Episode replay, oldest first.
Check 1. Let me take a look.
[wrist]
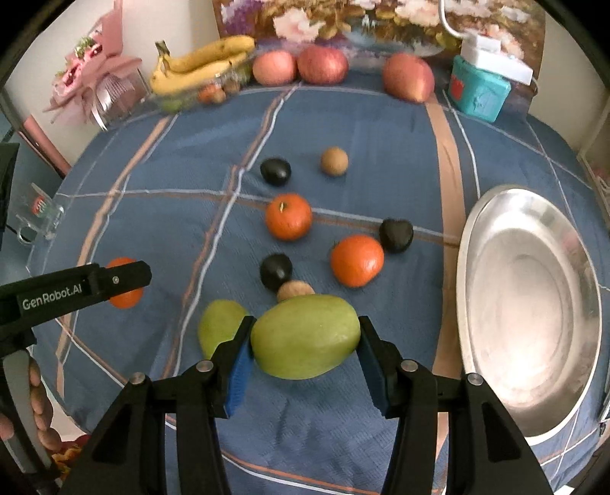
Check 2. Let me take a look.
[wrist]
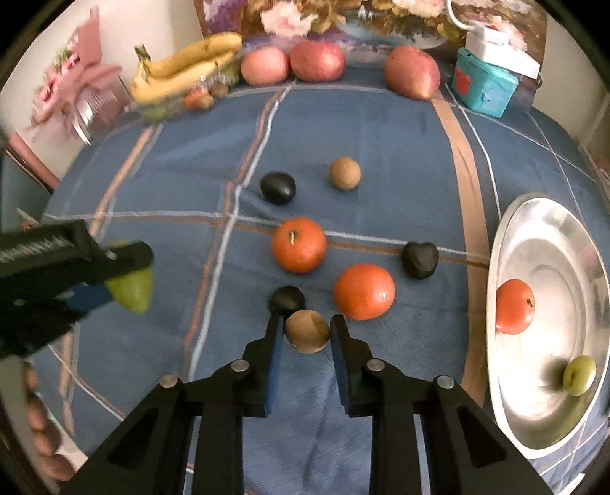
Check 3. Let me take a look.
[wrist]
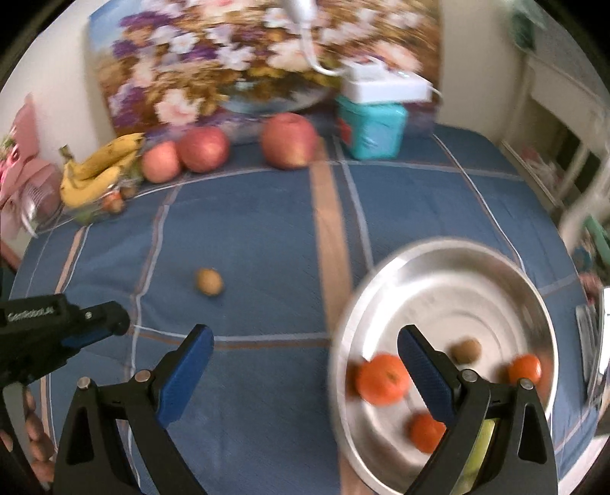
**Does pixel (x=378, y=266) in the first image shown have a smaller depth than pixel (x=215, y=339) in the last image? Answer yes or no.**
yes

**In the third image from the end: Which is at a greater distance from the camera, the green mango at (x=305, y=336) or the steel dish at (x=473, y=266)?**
the steel dish

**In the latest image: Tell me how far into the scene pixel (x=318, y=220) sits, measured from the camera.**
10 inches

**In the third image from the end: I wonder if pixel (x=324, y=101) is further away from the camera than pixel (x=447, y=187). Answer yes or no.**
yes

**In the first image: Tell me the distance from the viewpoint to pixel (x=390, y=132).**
9 inches

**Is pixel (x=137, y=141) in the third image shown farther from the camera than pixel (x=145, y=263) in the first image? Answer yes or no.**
yes

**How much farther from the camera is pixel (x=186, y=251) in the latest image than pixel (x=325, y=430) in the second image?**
5 inches

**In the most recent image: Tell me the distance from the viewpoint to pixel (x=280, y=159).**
11 inches

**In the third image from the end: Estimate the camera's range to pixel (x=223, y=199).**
9 inches

